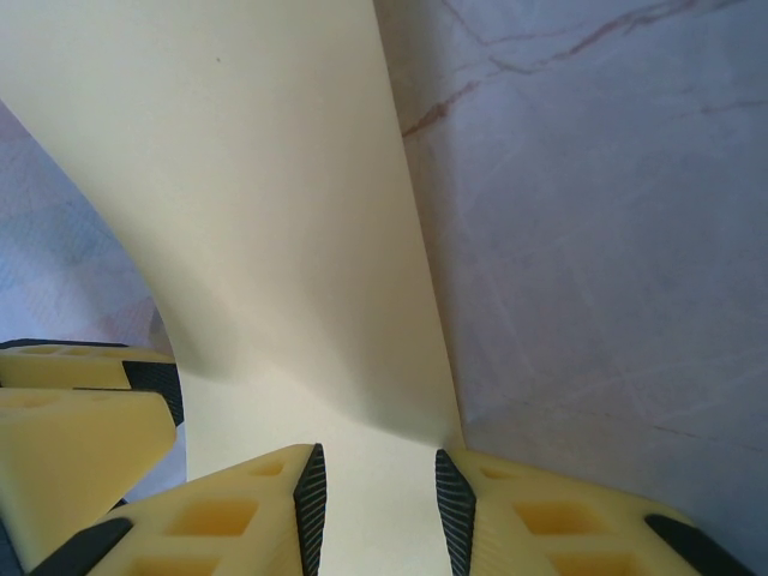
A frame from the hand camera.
remaining fingertip advance to the sheet seen at <265, 216>, in mm?
18mm

Sideways move to line up with the sheet seen at <265, 216>, please. Report lengths in mm.
23mm to the left

Measure how far the sheet seen at <265, 216> sits above or below the gripper's centerline in the wrist view. Report lengths in mm.
45mm up

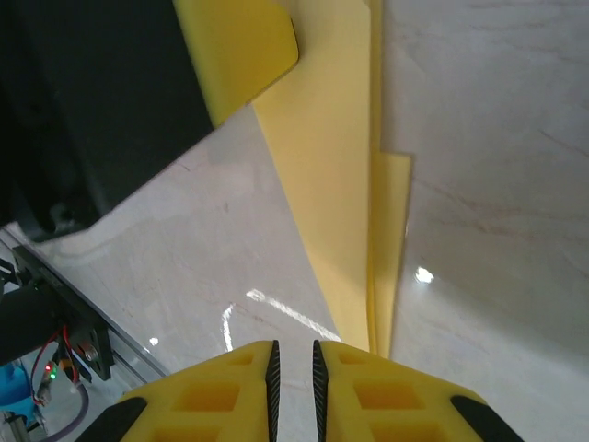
remaining fingertip advance to the paper seen at <336, 184>, in mm?
43mm

Sideways move to line up with the paper seen at <336, 184>, please. Report lengths in mm.
13mm to the right

Measure how far the paper seen at <336, 184> sits above or below the gripper's centerline in the wrist view. Report lengths in mm.
32mm up

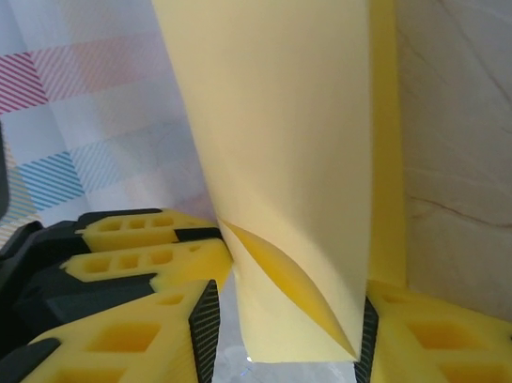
remaining fingertip advance to the sheet seen at <281, 101>, in mm?
29mm

Measure how far the sheet seen at <281, 101> sits above or below the gripper's centerline in the wrist view. Report lengths in mm.
42mm up

